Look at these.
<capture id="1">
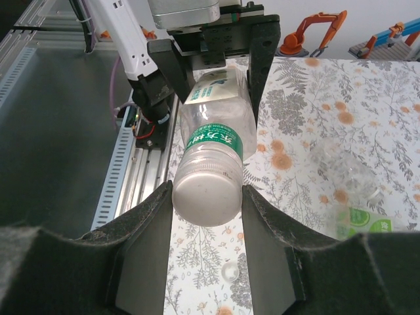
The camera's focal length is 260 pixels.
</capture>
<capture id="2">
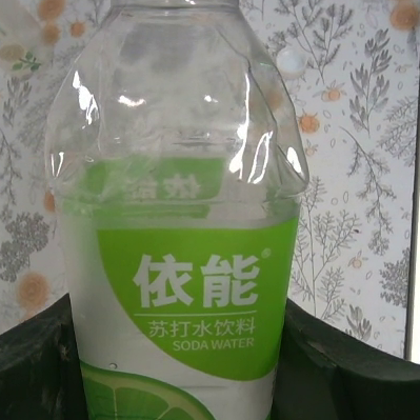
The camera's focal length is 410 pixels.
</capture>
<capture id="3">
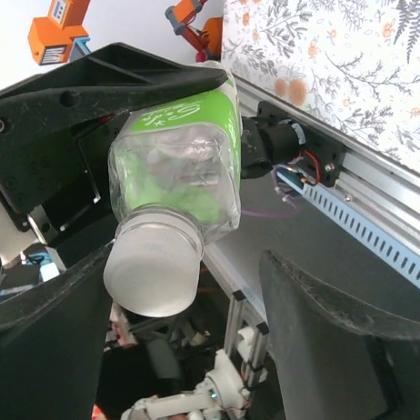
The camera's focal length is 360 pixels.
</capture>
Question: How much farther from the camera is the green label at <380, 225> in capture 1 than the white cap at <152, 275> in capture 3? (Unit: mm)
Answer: 337

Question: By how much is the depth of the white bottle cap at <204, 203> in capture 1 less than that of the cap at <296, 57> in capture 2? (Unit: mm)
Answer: 291

